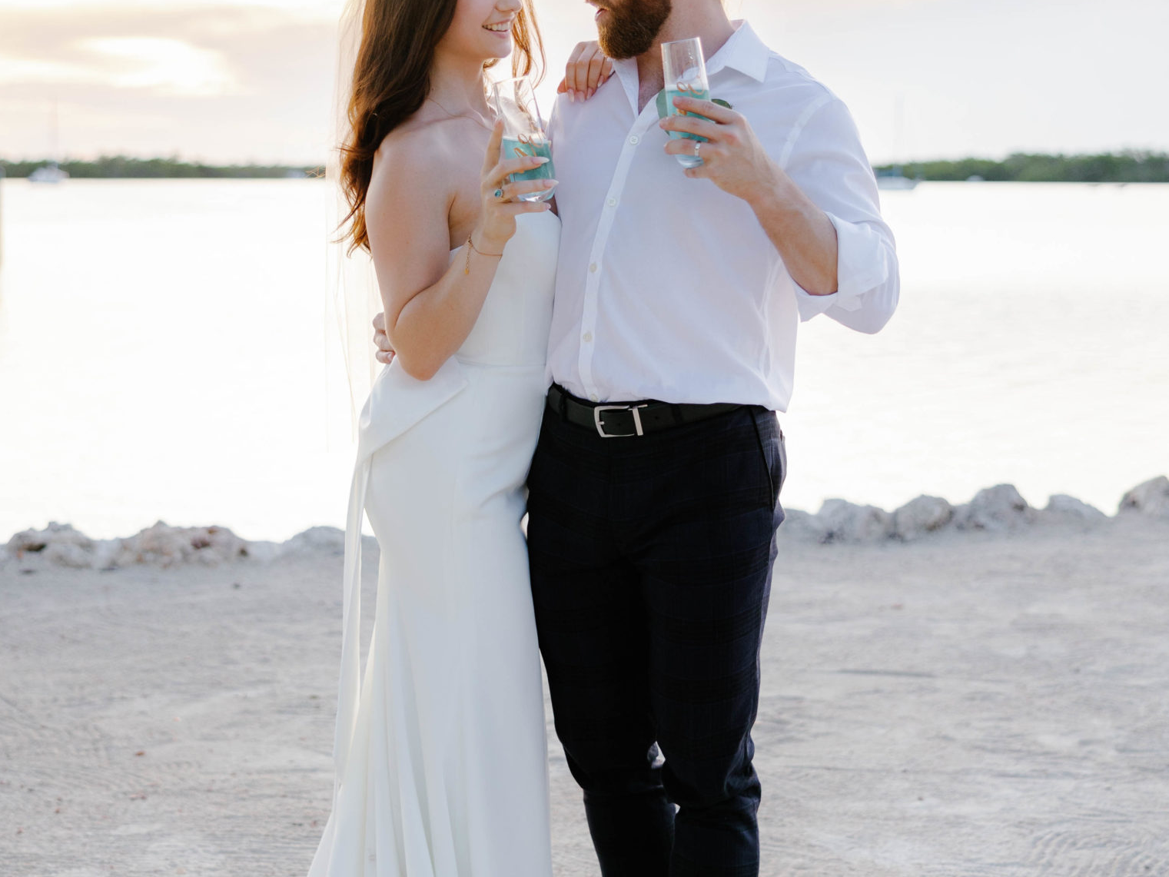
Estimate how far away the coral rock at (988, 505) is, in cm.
736.3
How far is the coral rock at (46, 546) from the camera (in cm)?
667.2
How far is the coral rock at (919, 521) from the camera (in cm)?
718.8
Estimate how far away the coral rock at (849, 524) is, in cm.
711.3
